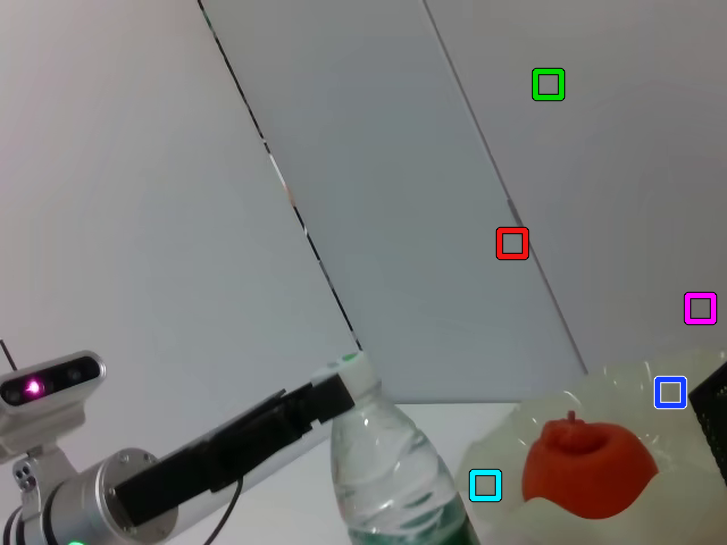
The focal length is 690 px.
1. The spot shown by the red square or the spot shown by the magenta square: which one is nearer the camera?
spot shown by the magenta square
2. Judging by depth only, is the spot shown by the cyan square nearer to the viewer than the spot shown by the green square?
Yes
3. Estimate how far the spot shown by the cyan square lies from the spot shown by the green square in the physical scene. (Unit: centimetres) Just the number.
31.6
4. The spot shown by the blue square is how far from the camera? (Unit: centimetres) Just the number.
51.6
